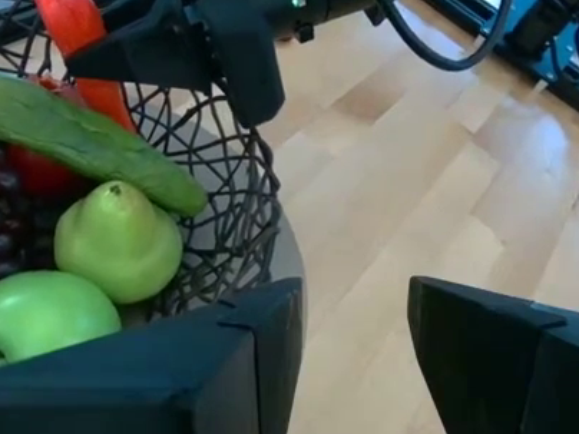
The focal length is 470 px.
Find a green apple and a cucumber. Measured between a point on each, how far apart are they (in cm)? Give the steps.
Green apple: at (43, 311), depth ≈ 23.0 cm
Cucumber: at (9, 108), depth ≈ 23.0 cm
Difference in the image plane ≈ 10.3 cm
Depth difference = 23.0 - 23.0 = 0.0 cm
Total distance = √(difference in the image plane² + depth difference²) = √(10.3² + 0.0²) = 10.3 cm
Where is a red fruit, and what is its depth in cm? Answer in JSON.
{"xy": [50, 179], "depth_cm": 27.2}
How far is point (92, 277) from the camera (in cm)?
26.4
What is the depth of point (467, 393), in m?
0.082
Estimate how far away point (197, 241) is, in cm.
35.9
